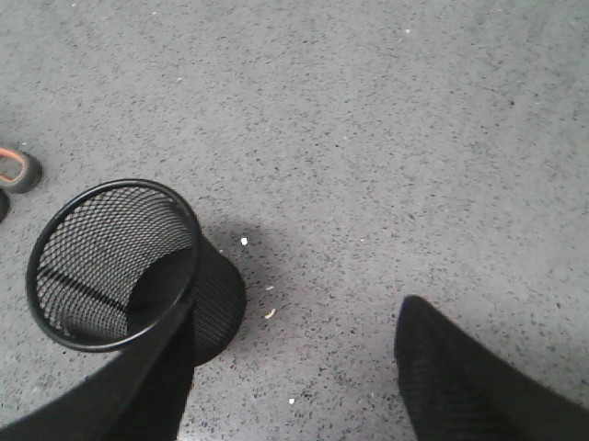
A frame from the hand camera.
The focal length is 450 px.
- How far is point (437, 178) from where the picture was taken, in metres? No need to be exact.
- 0.32 metres
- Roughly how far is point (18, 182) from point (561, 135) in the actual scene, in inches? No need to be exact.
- 16 inches
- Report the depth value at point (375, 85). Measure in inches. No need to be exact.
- 14 inches
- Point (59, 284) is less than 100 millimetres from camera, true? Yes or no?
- No
